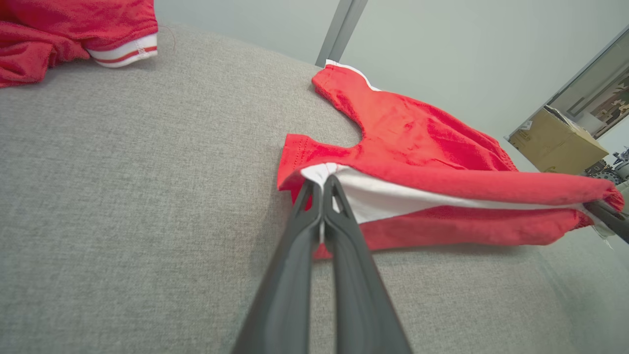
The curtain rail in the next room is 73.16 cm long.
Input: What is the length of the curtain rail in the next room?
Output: The curtain rail is 73.16 cm long.
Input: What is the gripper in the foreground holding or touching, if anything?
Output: Red and white fabric
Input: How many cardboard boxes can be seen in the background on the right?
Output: There is one cardboard box.
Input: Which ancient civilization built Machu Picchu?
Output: The Inca
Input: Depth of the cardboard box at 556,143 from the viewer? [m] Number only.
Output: 0.931
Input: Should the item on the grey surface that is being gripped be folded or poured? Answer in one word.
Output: Folded
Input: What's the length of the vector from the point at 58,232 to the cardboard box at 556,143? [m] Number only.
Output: 1.389
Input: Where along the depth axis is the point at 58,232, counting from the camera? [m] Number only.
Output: 0.108
